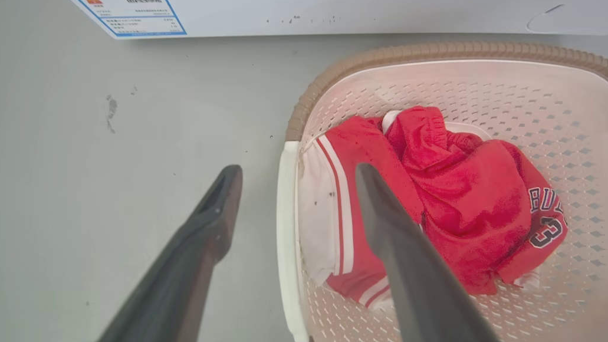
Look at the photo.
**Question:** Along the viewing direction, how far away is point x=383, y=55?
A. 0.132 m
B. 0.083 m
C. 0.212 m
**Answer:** C.

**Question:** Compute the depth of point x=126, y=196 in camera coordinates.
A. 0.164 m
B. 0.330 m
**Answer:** B.

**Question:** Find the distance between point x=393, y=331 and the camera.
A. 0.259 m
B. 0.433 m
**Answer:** A.

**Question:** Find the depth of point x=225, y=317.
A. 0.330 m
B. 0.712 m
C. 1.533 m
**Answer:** A.

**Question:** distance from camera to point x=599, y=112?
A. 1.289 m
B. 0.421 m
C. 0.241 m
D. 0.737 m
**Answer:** C.

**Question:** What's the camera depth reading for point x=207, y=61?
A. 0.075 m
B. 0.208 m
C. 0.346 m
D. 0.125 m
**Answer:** C.

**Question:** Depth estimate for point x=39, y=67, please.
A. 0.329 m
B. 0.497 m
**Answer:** A.

